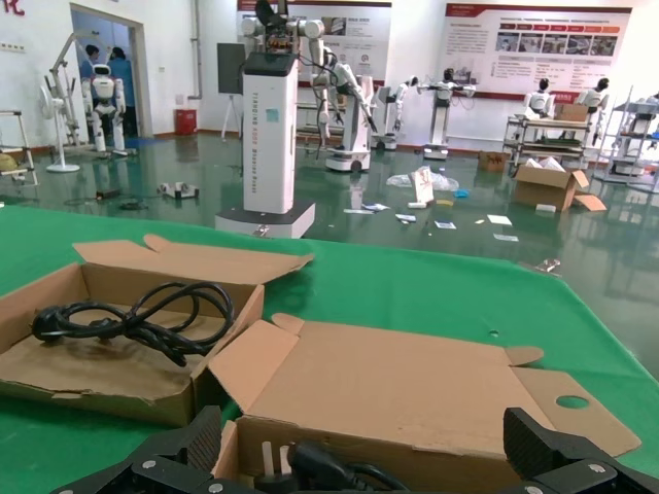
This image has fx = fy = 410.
**Depth reading at pixel (267, 479) (cm)? Just the number.**
27

**The plug near (309, 464): more than 10 centimetres from the lens or not? Write 1 for yes and 0 for no.**
1

**Who's closer to the camera, pixel (220, 31) or pixel (601, 27)?**
pixel (601, 27)

**Compute the depth of pixel (475, 127) in camera coordinates. (in cm) Just the number.**
625

**how far between pixel (267, 479) and the plug near (309, 464)
(in cm) Just the number.**
3

**Please tell me the depth of pixel (146, 63) as seen from the camera. (in cm) Just the number.**
619

**How far away does pixel (383, 77) sit from the point where this was shot (cm)? Just the number.**
622

**What's the length of the vector from pixel (467, 134) to pixel (475, 127) (cm)? Just the number.**
15

